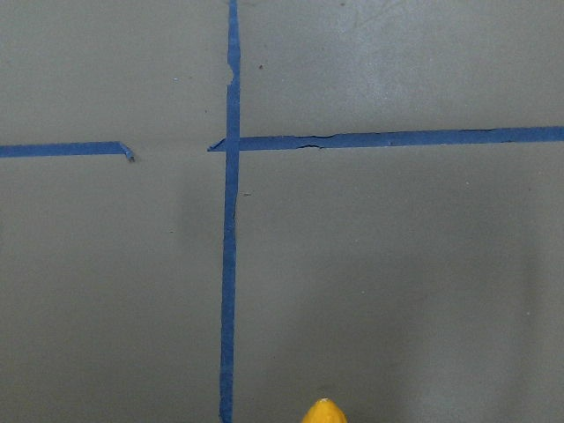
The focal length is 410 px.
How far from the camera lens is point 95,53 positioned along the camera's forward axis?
32.5 centimetres

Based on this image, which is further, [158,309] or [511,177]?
[158,309]

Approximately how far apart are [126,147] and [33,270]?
122 mm

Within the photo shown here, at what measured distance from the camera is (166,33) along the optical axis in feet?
1.040

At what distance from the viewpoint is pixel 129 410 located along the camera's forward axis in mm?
299

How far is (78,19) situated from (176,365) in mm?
283

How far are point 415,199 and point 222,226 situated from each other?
13.8cm

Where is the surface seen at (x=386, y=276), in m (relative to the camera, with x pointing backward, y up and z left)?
(-0.280, -0.045, -0.071)

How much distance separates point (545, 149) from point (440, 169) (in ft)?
0.226

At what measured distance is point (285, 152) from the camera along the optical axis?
0.973ft

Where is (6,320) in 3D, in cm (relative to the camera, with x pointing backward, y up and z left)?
(-31.9, -8.7, 21.7)

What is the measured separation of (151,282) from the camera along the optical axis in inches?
11.97

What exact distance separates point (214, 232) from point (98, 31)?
7.44 inches

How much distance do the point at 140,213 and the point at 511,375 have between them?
0.281 meters

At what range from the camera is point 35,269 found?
31.8 centimetres

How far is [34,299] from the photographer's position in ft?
1.038

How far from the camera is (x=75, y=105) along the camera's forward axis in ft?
1.062

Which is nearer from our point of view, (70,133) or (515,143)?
(515,143)

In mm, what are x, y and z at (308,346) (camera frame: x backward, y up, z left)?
(-284, -95, -18)

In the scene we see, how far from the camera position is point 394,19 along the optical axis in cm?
29.3

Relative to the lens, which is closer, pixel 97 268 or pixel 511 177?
pixel 511 177
